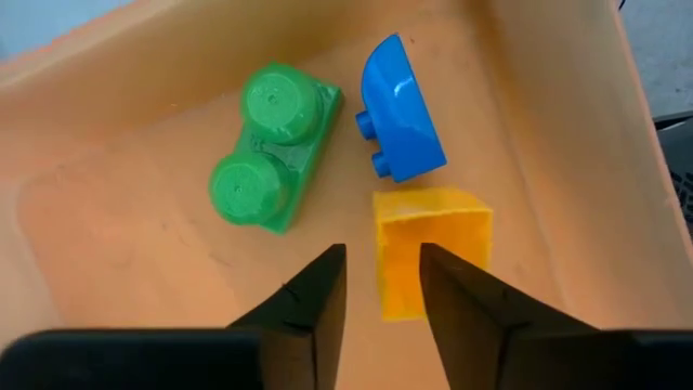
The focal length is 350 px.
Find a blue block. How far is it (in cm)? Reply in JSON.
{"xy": [400, 108], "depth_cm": 12.1}
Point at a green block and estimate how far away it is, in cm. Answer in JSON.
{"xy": [274, 146], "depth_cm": 13.5}
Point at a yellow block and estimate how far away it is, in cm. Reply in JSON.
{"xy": [434, 234], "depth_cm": 11.3}
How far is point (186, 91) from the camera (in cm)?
15.3
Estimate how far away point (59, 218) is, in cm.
17.4
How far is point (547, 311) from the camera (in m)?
0.063
